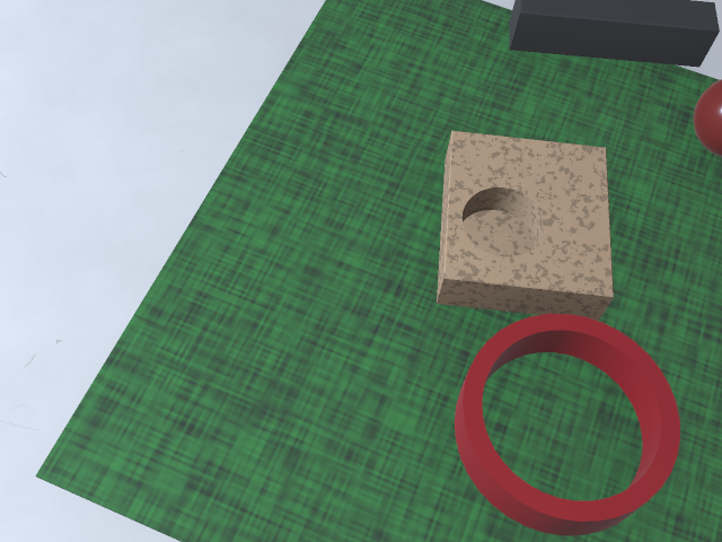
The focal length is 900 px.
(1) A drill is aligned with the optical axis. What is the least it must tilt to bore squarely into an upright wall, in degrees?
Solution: 60°
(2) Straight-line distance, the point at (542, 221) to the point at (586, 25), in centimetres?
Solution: 13.2 centimetres
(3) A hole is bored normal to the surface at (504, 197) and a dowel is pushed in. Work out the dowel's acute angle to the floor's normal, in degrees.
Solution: 90°
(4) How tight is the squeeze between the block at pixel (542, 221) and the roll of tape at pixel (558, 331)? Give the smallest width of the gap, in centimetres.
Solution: 1.1 centimetres
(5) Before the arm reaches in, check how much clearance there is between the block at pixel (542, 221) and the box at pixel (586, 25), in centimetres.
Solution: 8.1 centimetres
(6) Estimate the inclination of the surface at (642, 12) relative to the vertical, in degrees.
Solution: 90°
